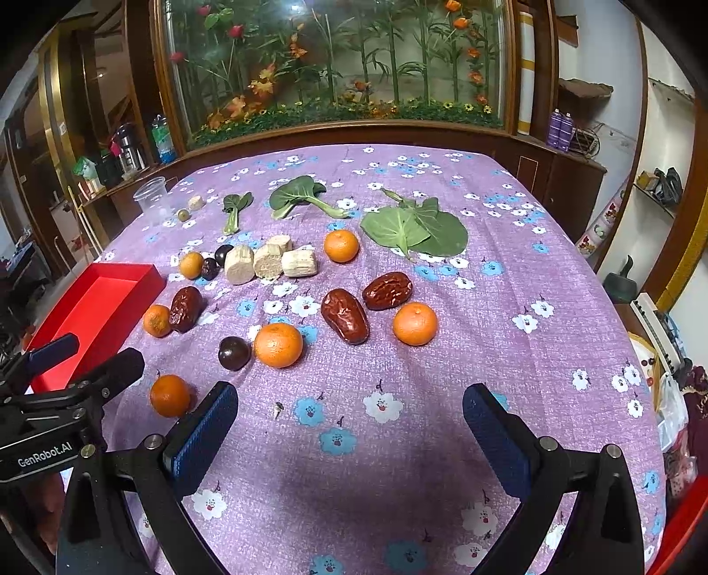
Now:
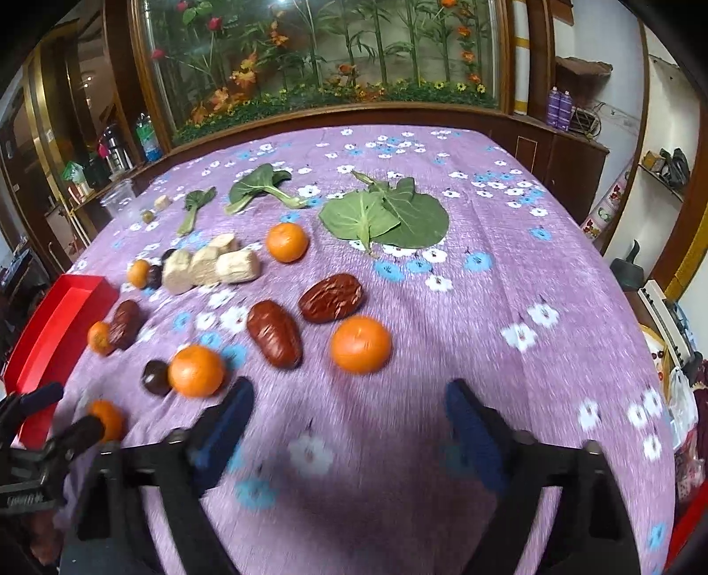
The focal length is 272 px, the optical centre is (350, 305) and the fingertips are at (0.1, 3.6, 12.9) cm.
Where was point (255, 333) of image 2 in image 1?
[335, 313]
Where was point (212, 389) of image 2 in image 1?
[293, 359]
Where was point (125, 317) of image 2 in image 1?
[188, 302]
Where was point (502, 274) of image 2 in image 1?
[510, 278]
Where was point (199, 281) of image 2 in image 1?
[261, 274]
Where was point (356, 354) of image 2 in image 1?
[416, 328]
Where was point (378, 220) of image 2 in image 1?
[412, 232]
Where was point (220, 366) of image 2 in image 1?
[300, 341]
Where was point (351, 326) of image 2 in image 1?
[410, 309]
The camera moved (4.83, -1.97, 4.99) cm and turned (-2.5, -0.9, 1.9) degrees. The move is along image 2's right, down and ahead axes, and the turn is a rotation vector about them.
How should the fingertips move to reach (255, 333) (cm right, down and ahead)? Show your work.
Same point in image 1: (335, 313)
Lens distortion: small
Corrected for the turn = (335, 313) rotated by (2.5, 0.9, -1.9) degrees = (339, 302)
Parallax in x = 339 - 255 = 84 px
Pixels from centre = 339 - 350 = -11 px
Depth = (focal length * move right - pixels from centre * move ahead) / parallax = (272 * 4.83 - (-11) * 4.99) / 84 = (1313.76 - (-54.89)) / 84 = 1368.65 / 84 = 16.3 cm
Right of the camera ~ -5.9 cm
Down from the camera ~ 1.7 cm
Offset = (right, down, depth) - fingertips = (-5.9, 1.7, 16.3) - (0.1, 3.6, 12.9) = (-6.0, -1.9, 3.4) cm
Between the fingers? no
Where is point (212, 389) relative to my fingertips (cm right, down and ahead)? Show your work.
Same point in image 1: (293, 359)
Lens distortion: too large to triangulate
Estimated depth ~ 14.4 cm
Right of the camera ~ -8.3 cm
Down from the camera ~ 5.1 cm
Offset = (right, down, depth) - fingertips = (-8.3, 5.1, 14.4) - (0.1, 3.6, 12.9) = (-8.4, 1.5, 1.5) cm
Between the fingers? no
